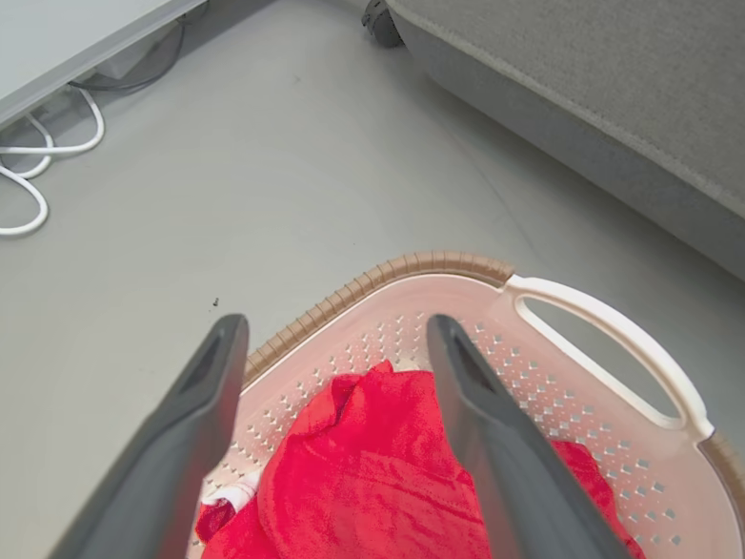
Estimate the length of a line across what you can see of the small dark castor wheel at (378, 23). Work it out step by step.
True size ≈ 6.0 cm
Edges: (369, 3), (389, 47)
Apparent size = √((389 - 369)² + (47 - 3)²) = 48 px
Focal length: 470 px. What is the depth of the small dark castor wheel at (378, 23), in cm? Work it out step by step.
Depth = focal length · true size / apparent size = 470 · 6.0 / 48 = 58.8 cm
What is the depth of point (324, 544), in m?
0.254
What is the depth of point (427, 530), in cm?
24.3
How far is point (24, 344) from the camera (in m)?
0.420
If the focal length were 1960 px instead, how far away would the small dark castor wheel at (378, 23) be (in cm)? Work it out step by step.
Depth = focal length · true size / apparent size = 1960 · 6.0 / 48 = 245.0 cm
